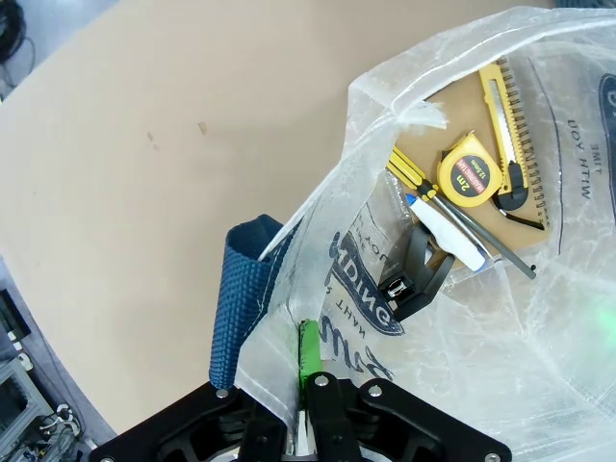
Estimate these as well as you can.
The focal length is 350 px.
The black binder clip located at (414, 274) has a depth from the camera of 30 cm.
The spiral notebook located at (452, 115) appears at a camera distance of 31 cm.
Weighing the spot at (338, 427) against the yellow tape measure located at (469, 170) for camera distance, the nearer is the spot at (338, 427).
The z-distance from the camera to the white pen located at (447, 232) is 31 cm.
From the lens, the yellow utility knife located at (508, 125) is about 29 cm away.
